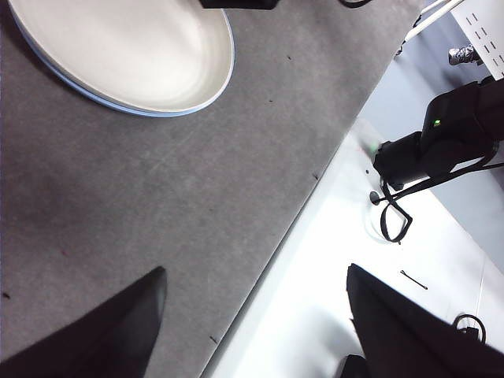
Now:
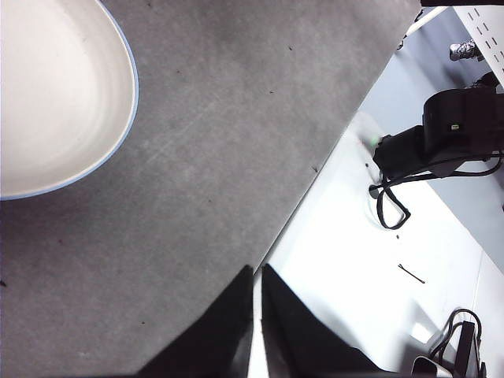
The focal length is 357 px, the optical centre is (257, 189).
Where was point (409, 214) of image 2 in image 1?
[410, 219]
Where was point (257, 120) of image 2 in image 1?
[257, 129]
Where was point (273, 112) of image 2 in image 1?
[273, 120]
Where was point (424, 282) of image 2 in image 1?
[426, 288]
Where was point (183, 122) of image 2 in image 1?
[184, 132]
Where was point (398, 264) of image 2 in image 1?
[401, 271]
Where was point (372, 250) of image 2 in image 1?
[373, 256]
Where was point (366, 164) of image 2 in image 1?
[366, 171]
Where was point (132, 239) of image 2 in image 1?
[134, 250]
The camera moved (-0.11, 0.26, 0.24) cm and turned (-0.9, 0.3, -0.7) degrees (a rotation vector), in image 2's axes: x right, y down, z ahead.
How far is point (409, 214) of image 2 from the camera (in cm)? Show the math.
Same point in image 1: (410, 219)
Lens distortion: small
Corrected for the turn = (410, 219) rotated by (0.9, -0.3, 0.7) degrees = (407, 215)
Parallax in x = 407 - 409 = -2 px, too small to triangulate
Estimated depth ~ 52.3 cm
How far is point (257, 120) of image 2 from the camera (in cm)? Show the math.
Same point in image 1: (257, 129)
Lens distortion: small
Corrected for the turn = (257, 129) rotated by (0.9, -0.3, 0.7) degrees = (256, 123)
Parallax in y = 123 - 120 = 3 px, too small to triangulate
Estimated depth ~ 40.0 cm
